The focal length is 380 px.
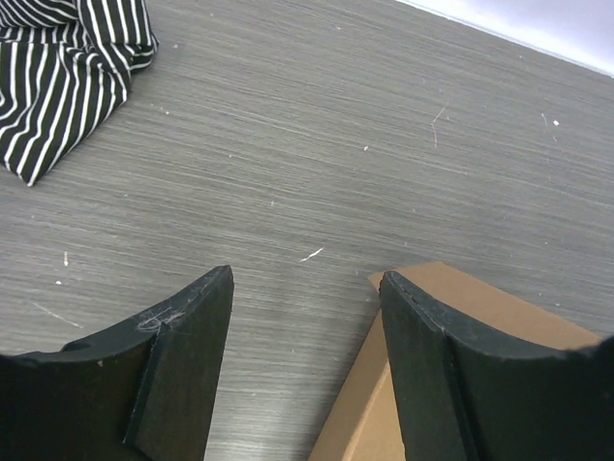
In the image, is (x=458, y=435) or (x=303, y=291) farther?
(x=303, y=291)

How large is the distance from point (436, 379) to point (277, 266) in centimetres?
23.3

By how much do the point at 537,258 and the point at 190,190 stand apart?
1.134ft

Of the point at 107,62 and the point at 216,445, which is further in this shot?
the point at 107,62

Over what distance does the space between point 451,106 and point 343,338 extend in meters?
0.282

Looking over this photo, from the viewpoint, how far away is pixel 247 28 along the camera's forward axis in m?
0.377

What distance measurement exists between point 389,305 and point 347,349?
0.186 metres

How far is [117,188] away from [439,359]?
0.286 meters

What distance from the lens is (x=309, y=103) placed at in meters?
0.369

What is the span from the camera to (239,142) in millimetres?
337

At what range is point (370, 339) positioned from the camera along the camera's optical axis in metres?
0.303

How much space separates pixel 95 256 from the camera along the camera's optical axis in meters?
0.280

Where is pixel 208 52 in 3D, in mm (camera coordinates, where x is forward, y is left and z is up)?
(357, 93, 168)

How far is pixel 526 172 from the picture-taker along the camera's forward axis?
0.415m

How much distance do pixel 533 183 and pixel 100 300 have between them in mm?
435

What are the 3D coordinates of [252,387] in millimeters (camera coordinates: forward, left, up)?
(280, 41, -117)

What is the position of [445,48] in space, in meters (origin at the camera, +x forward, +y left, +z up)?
(0.441, -0.163, 0.213)

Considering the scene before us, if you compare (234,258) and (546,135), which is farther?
(546,135)

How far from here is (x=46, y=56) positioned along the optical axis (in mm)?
290

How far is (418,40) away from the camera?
1.423ft

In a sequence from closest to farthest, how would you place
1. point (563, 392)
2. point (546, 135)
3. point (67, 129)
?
point (563, 392)
point (67, 129)
point (546, 135)

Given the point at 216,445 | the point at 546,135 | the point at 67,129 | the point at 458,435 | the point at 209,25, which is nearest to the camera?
the point at 458,435

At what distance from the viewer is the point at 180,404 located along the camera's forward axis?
0.305 feet
